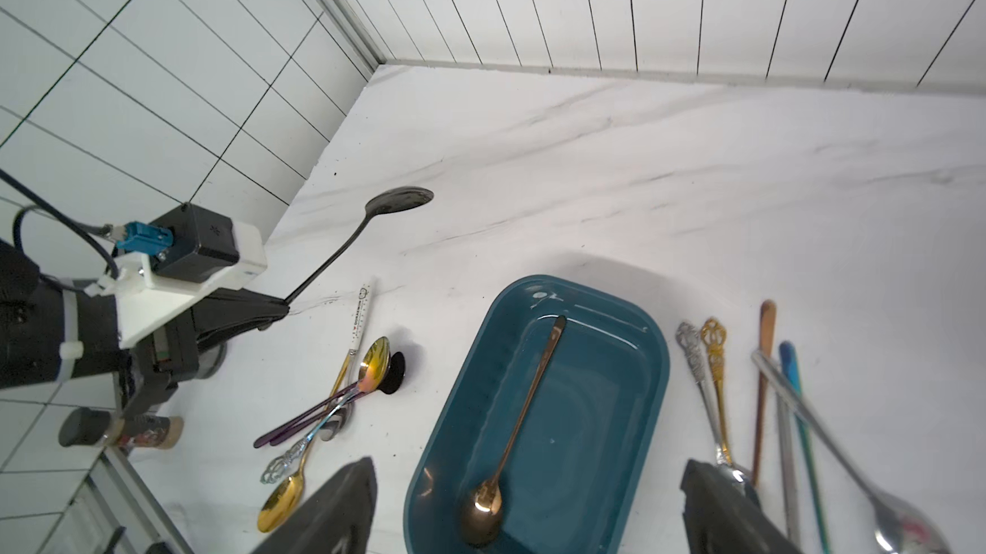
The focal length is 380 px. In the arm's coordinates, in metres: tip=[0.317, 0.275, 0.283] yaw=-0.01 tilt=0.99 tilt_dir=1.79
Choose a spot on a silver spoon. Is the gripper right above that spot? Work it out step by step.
Silver spoon: pixel (912, 543)
Where the gripper would land: (629, 485)
Error right in the image ≈ 0.181 m
Error up in the image ≈ -0.030 m
Image right, in the arm's axes = (cos(yaw), sin(yaw)) = (cos(-0.01), sin(-0.01)) = (1.000, -0.010)
Image up, in the arm's axes = (-sin(yaw), cos(yaw)) = (0.010, 1.000)
Move = error right * image right + error up * image up = 0.181 * (1.000, -0.010) + (-0.030) * (0.010, 1.000) = (0.181, -0.032) m
Goal = tip + move = (0.317, 0.275) + (0.181, -0.032) = (0.498, 0.243) m
Distance to move = sqrt(0.181^2 + (-0.032)^2) = 0.184 m
Lined up (within 0.02 m)? 0.184 >= 0.02, so no
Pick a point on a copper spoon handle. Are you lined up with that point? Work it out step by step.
Copper spoon handle: pixel (559, 325)
Where the gripper would land: (629, 485)
Error right in the image ≈ -0.057 m
Error up in the image ≈ 0.135 m
Image right, in the arm's axes = (cos(yaw), sin(yaw)) = (cos(-0.01), sin(-0.01)) = (1.000, -0.010)
Image up, in the arm's axes = (-sin(yaw), cos(yaw)) = (0.010, 1.000)
Move = error right * image right + error up * image up = -0.057 * (1.000, -0.010) + 0.135 * (0.010, 1.000) = (-0.056, 0.136) m
Goal = tip + move = (0.317, 0.275) + (-0.056, 0.136) = (0.261, 0.411) m
Distance to move = sqrt((-0.056)^2 + 0.136^2) = 0.147 m
Lined up (within 0.02 m)? 0.147 >= 0.02, so no
